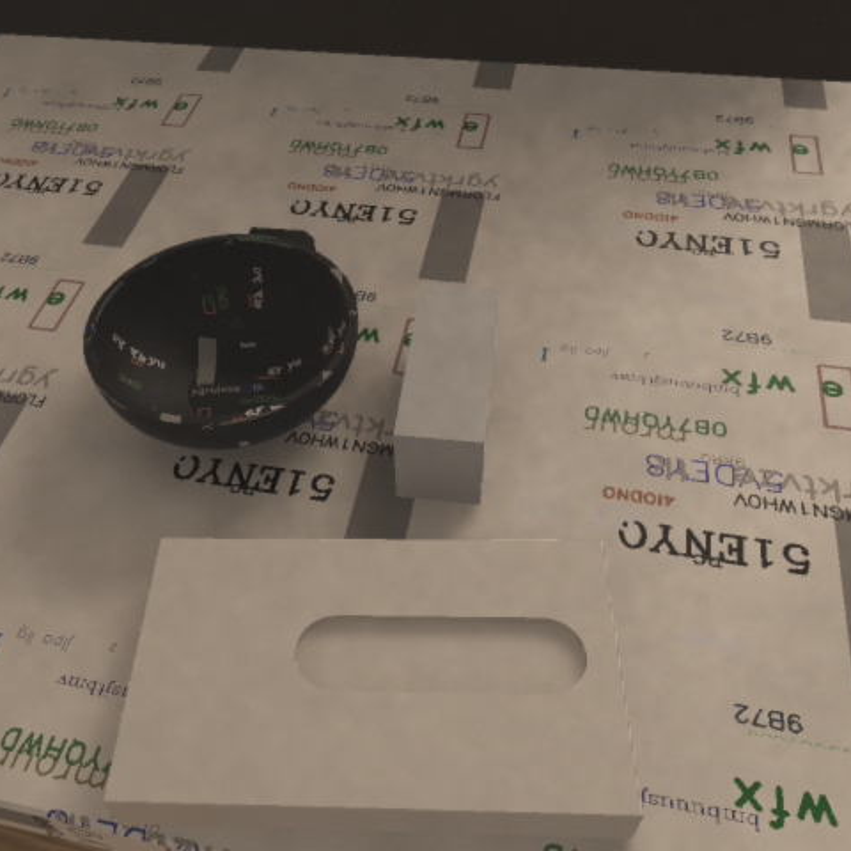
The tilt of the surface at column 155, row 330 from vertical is 43°.
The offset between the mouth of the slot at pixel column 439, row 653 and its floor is 0.005 m.
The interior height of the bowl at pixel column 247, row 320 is 0.048 m.
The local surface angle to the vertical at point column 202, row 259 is 8°.
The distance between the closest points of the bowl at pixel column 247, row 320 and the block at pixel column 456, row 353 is 0.025 m.
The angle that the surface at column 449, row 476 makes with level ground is 90°.
